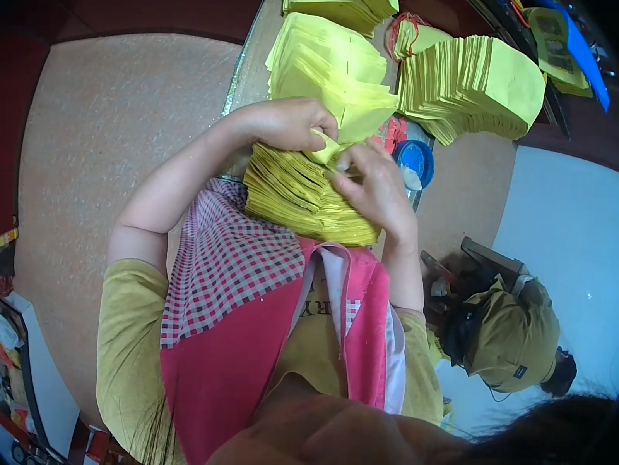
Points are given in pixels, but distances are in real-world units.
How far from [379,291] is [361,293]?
0.022 m

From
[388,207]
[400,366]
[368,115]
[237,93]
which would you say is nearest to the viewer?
[400,366]

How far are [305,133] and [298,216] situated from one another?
113 millimetres

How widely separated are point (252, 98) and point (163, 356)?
397mm

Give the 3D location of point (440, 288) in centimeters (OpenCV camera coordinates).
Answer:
(79.3, 32.8, 124.3)

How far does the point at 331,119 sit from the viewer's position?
26.9 cm

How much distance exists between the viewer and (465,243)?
131.7cm

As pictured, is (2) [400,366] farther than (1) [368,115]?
No

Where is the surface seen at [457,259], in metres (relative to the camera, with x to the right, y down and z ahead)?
(1.029, 0.184, 1.398)

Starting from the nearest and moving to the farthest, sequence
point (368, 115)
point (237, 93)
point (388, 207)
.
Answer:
point (388, 207)
point (368, 115)
point (237, 93)

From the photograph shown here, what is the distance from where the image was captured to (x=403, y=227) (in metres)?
0.286

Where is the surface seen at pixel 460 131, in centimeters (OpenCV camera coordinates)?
(35.1, -22.8, 42.7)

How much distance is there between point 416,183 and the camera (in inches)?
18.92

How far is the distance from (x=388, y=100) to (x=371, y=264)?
9.75 inches

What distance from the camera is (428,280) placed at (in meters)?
1.291

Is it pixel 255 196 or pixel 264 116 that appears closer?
pixel 264 116

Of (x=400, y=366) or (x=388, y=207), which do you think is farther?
(x=388, y=207)

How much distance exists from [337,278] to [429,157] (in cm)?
40.9

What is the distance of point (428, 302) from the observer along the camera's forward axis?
4.292ft

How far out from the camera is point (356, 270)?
281 mm

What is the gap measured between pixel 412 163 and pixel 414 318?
1.165 ft

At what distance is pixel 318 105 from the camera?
0.803 ft

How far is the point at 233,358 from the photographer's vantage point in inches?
6.09
